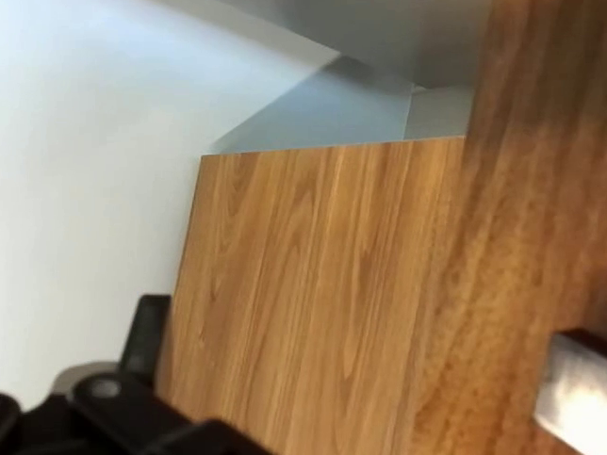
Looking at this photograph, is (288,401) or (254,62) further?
(254,62)

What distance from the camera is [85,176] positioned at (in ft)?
2.684

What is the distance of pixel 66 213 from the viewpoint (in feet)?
2.652

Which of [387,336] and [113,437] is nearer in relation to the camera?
[113,437]

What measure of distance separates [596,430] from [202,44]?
0.818m

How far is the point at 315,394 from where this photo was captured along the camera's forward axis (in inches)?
24.26

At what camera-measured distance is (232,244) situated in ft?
2.562

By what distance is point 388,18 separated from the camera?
2.526 feet

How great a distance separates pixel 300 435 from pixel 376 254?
0.591 feet

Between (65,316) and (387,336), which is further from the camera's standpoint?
(65,316)

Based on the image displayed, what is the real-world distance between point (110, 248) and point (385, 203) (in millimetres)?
401

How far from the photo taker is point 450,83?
3.238 ft

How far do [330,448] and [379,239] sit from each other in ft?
0.595

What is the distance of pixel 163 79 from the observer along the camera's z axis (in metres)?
0.864

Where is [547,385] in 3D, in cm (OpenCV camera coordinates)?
(5.5, 3.6, 16.4)

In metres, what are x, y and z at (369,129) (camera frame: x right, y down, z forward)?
(0.096, -0.145, 1.045)

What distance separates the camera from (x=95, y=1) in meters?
0.810

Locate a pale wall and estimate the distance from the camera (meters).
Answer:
(60, 163), 0.801 meters
